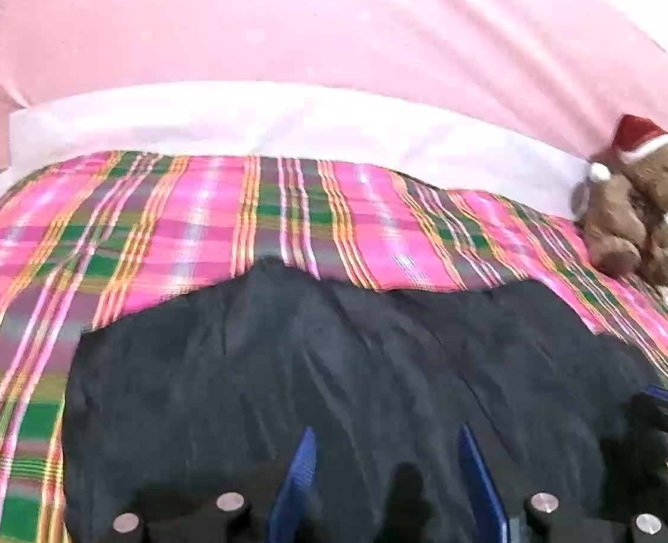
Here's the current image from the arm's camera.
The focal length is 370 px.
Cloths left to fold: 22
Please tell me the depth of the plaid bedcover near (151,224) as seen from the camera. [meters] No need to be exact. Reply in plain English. In camera coordinates, the plaid bedcover near (151,224) has a depth of 0.43 m.
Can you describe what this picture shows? A black cloth lies on a colorful plaid fabric, with pink and white material behind it, a brown stuffed toy at the right and gripper parts along the bottom.
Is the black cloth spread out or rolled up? Spread out, with some wrinkles
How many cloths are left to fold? There are 22 cloths left to fold.
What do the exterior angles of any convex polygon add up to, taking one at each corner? They add up to 360 degrees.
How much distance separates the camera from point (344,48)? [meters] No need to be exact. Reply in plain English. Looking through the camera, point (344,48) is about 0.60 m away.
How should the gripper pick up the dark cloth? Pinch a raised fold or an edge of the cloth gently and lift it slowly.
